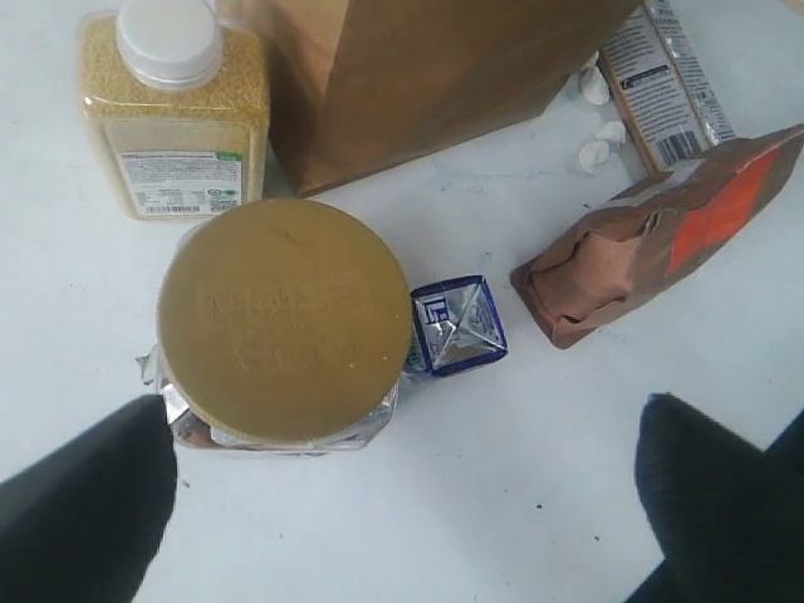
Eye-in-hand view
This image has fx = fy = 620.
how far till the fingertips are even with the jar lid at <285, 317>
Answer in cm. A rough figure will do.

10 cm.

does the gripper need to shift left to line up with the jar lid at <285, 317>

Yes.

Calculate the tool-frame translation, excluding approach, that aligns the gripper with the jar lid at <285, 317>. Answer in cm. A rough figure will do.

Left: 4 cm, down: 2 cm.

